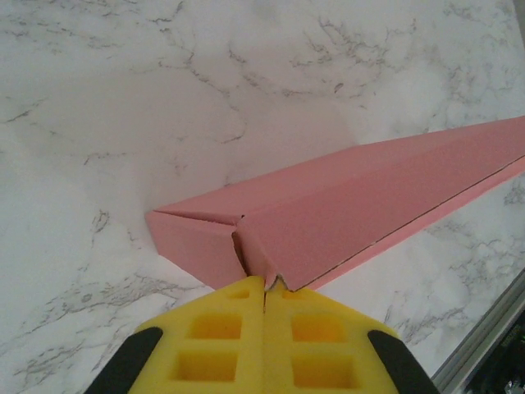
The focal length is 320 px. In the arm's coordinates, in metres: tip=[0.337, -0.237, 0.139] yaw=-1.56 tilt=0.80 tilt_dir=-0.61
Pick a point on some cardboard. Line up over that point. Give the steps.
Cardboard: at (303, 223)
Going straight down, the gripper lands at: (209, 275)
Gap right in the picture ~ 0.016 m
Gap up in the picture ~ 0.022 m
Picture right, in the arm's axes = (cos(yaw), sin(yaw)) = (cos(-1.56), sin(-1.56)) = (0.011, -1.000)
Picture up, in the arm's axes = (-sin(yaw), cos(yaw)) = (1.000, 0.011)
Move = gap right * picture right + gap up * picture up = 0.016 * (0.011, -1.000) + 0.022 * (1.000, 0.011) = (0.022, -0.016) m
New position = tip + move = (0.337, -0.237) + (0.022, -0.016) = (0.359, -0.253) m
Distance to move = sqrt(0.022**2 + (-0.016)**2) = 0.027 m
Lined up before the move (within 0.02 m)? 0.027 >= 0.02, so no
